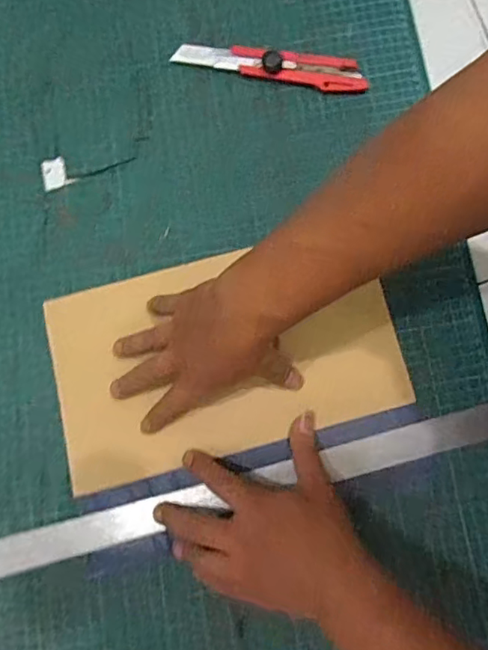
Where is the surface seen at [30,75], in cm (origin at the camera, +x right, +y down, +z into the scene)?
(-21.0, -24.8, 54.5)

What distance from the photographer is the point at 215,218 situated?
52.4cm

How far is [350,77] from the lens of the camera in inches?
19.89

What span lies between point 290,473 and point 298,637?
0.129m

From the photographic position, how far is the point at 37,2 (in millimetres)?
548

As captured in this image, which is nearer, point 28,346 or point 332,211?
point 332,211

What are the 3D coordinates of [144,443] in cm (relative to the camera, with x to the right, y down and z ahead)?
(-8.2, 9.7, 50.5)

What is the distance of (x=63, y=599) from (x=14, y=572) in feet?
0.148

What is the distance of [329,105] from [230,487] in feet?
1.165

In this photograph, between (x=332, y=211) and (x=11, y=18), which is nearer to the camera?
(x=332, y=211)

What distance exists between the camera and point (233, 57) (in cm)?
51.7

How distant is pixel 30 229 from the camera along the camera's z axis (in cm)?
53.0

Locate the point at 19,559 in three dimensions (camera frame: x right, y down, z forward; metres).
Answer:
(-0.179, 0.185, 0.506)

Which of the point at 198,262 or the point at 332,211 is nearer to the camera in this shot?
the point at 332,211

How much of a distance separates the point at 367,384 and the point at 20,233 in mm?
345

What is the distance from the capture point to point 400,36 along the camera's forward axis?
20.33 inches

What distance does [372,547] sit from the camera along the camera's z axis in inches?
19.06

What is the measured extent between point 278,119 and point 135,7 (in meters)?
0.187

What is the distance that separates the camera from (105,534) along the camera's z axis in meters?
0.502

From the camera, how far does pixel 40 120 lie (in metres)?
0.541

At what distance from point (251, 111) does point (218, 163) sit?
2.38 inches
